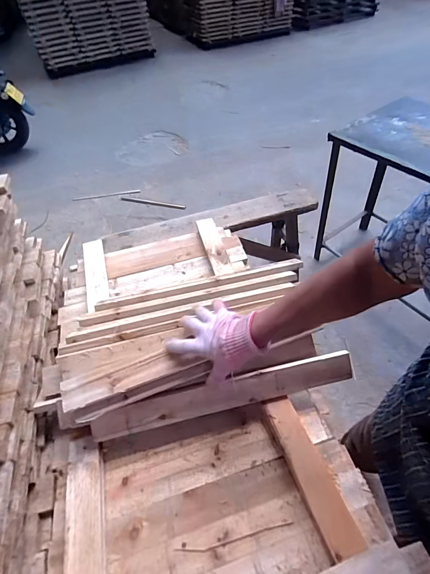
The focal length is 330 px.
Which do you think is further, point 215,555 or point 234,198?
point 234,198

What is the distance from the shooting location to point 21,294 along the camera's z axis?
0.724 m

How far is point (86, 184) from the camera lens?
2.248m

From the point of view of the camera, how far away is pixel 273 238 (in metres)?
1.574

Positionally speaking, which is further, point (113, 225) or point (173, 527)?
point (113, 225)

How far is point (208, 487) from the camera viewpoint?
611 millimetres

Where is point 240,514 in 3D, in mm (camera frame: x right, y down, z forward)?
(41, 353, 586)

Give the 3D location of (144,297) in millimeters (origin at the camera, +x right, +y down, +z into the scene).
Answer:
(-164, 14, 782)

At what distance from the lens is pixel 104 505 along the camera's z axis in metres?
0.592

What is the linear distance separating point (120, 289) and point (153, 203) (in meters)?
1.366

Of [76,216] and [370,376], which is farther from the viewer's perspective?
[76,216]

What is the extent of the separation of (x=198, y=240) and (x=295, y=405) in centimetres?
51.0

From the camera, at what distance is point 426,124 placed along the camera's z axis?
3.930ft

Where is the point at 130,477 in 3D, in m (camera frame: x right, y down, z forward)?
(-0.147, 0.322, 0.629)

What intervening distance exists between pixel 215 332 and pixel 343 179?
197.1 centimetres

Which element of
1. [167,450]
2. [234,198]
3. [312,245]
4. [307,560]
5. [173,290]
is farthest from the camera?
[234,198]

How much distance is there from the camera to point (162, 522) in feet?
1.934

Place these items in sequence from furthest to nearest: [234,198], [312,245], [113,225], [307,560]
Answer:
[234,198] → [113,225] → [312,245] → [307,560]

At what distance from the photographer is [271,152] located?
93.93 inches

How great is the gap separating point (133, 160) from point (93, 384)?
2.179 metres

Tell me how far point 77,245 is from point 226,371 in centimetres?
161.6

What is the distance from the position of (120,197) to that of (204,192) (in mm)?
574

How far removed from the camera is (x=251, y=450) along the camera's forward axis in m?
0.640
